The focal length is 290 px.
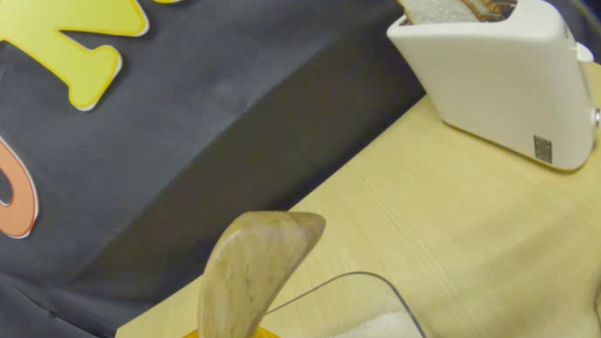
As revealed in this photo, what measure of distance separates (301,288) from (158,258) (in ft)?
1.196

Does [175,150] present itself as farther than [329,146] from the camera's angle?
No

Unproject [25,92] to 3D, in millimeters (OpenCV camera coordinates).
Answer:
(-439, -186, 312)

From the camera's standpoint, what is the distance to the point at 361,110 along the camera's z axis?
453 millimetres

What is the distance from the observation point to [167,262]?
54.5 cm

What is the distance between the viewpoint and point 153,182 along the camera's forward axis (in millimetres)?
435

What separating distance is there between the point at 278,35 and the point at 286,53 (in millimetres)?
31

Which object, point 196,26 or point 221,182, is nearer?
point 196,26

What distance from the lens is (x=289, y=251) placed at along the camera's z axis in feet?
0.278

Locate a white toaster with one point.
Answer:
(503, 80)

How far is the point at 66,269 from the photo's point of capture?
0.503m

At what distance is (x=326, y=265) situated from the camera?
1.136 ft

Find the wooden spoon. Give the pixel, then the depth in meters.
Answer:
(252, 273), 0.081 meters

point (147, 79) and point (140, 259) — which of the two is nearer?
point (147, 79)

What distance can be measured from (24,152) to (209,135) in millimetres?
373

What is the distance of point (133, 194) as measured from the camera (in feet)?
1.440

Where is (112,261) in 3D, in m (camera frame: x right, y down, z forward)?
(-0.413, 0.223, 0.511)

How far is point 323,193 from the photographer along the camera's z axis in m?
0.464

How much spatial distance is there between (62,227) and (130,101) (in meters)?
0.366
